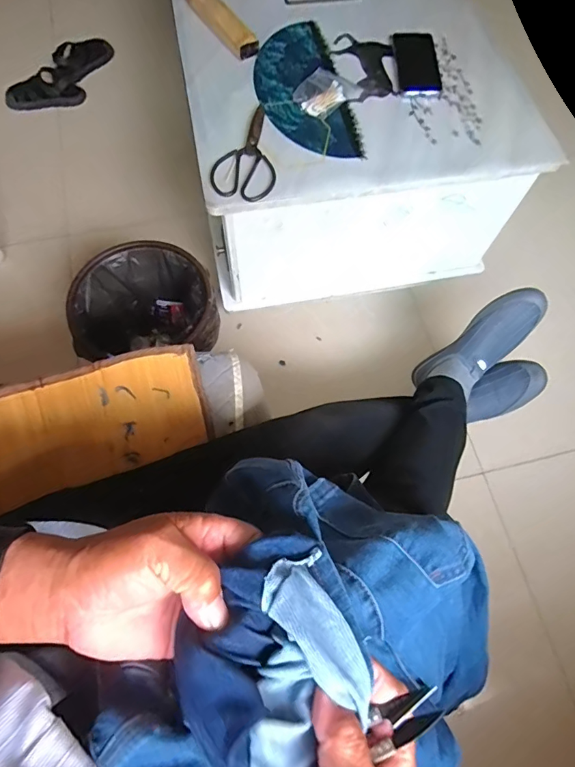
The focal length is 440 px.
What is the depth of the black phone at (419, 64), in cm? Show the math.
Opposite edges: (412, 33), (421, 96)
Real size across the view ~ 11.6 cm
Size in pixels = sqrt((421 - 412)**2 + (96 - 33)**2) = 64 px
Depth = focal length * real size / size in pixels = 440 * 11.6 / 64 = 79.8 cm
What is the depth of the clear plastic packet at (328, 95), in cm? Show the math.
Opposite edges: (309, 76), (358, 100)
Real size across the view ~ 9.5 cm
Size in pixels = sqrt((358 - 309)**2 + (100 - 76)**2) = 55 px
Depth = focal length * real size / size in pixels = 440 * 9.5 / 55 = 76.0 cm
